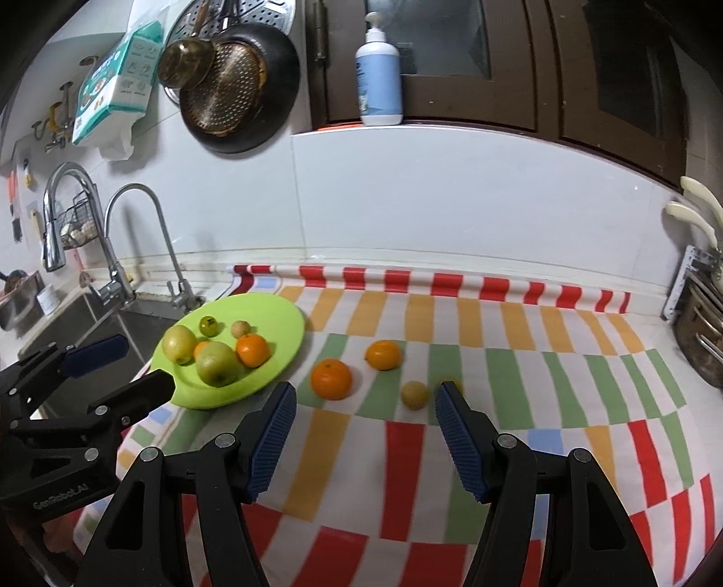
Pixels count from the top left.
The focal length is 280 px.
What's nearer the camera in this picture, the surface at 216,197 or the surface at 279,539?
the surface at 279,539
which is nearer, the surface at 533,177 or the surface at 230,179
the surface at 533,177
For my depth test, please say which of the surface at 510,333 and the surface at 226,283 is the farther object.
the surface at 226,283
Where along the depth axis is the surface at 159,345, counting from the camera?
about 12.4 inches
What's the 3D distance the surface at 510,333 to the surface at 533,177?
about 8.7 inches
Any idea how far the surface at 216,197 is from the surface at 226,283?
about 6.7 inches
